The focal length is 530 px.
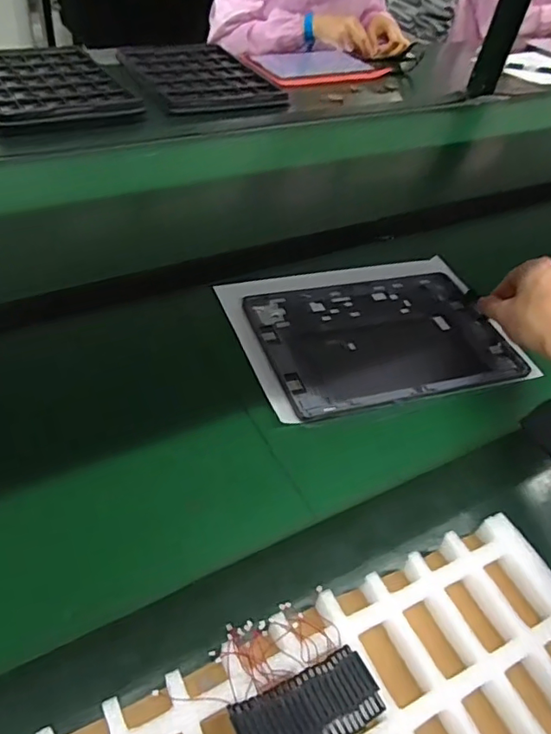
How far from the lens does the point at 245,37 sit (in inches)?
46.29

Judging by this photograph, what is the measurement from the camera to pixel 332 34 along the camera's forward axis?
1163 mm

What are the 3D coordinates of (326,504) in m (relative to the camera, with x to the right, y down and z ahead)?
(0.040, 0.109, 0.417)

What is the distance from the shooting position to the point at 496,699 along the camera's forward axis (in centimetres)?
31.7

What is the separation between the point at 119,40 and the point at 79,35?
226 millimetres

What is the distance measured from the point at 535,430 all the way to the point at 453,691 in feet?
0.710

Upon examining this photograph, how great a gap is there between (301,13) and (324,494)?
1.187 meters

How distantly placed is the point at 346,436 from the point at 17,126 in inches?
25.92

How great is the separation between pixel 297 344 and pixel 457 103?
81.2 cm

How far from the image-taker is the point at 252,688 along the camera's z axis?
284 mm

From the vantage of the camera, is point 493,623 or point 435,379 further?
point 435,379

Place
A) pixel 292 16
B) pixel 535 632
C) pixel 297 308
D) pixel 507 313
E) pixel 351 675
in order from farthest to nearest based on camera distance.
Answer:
1. pixel 292 16
2. pixel 297 308
3. pixel 507 313
4. pixel 535 632
5. pixel 351 675

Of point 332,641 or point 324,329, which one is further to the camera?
point 324,329

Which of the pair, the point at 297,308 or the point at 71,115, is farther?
the point at 71,115

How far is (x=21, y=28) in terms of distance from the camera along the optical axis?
80.08 inches

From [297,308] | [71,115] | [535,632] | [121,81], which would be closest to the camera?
[535,632]

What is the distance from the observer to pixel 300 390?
485mm

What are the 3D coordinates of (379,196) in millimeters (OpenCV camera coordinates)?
(226, -374, 1220)

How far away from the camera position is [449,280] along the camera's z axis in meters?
0.639

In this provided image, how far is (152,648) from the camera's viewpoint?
1.027 ft

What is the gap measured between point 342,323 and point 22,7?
220.8 cm

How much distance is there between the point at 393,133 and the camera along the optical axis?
3.664 ft

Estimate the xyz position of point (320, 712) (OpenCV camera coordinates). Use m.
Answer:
(0.023, 0.181, 0.268)
